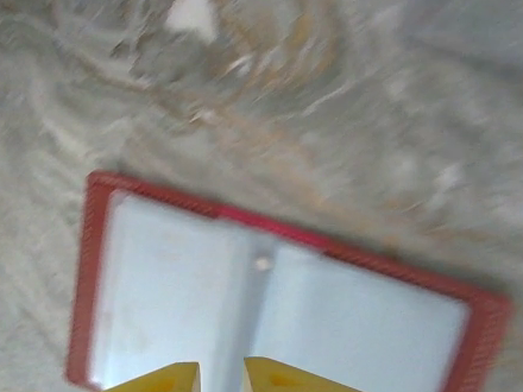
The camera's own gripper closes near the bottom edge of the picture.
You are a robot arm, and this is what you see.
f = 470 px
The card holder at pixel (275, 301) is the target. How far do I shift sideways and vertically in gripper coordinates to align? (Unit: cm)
right: 2.0 / down: 3.2
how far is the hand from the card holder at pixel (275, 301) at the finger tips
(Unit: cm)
7.9
